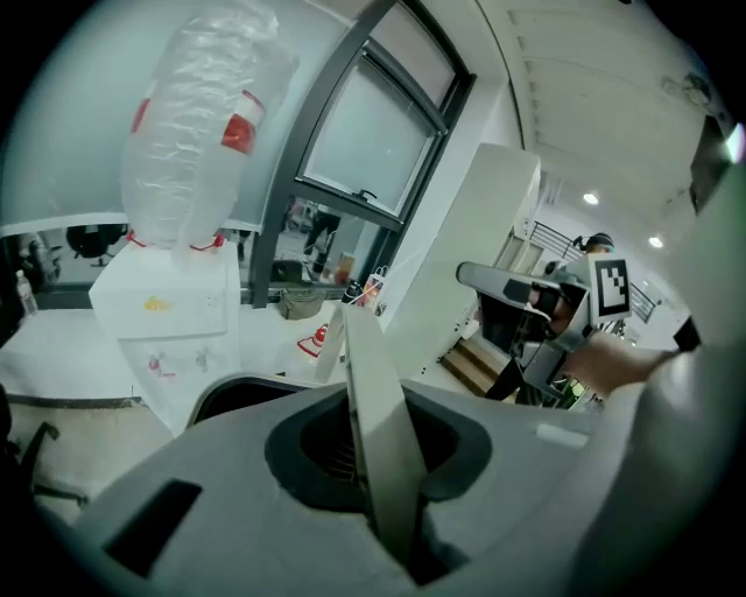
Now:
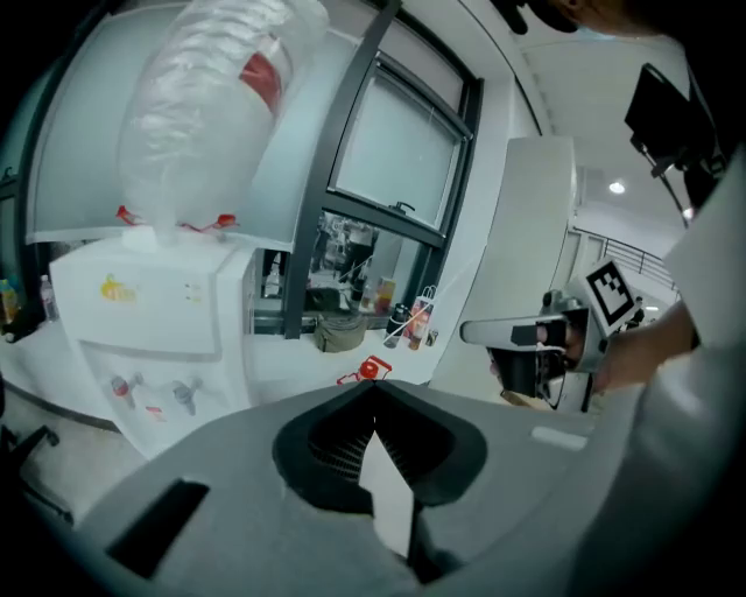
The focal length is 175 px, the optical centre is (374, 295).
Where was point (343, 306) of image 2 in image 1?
[305, 277]
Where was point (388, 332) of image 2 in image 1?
[343, 303]
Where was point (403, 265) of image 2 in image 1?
[363, 243]
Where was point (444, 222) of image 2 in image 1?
[404, 210]
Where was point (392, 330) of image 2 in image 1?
[346, 301]
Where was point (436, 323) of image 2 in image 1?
[385, 298]
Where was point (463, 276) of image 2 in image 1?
[413, 261]
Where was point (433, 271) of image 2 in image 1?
[388, 251]
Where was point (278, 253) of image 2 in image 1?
[247, 233]
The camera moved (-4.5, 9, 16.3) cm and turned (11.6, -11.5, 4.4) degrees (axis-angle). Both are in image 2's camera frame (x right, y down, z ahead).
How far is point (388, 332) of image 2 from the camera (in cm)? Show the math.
Same point in image 1: (343, 303)
Lens distortion: small
Corrected for the turn = (343, 303) rotated by (-11.6, 11.5, -4.4) degrees = (380, 340)
Shift in x = 380 - 388 = -8 px, too small to triangulate
Depth by eye ≈ 96.5 cm
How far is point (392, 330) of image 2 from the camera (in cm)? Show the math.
Same point in image 1: (346, 301)
Lens distortion: small
Corrected for the turn = (346, 301) rotated by (-11.6, 11.5, -4.4) degrees = (383, 338)
Shift in x = 383 - 392 = -9 px, too small to triangulate
Depth by eye ≈ 95.1 cm
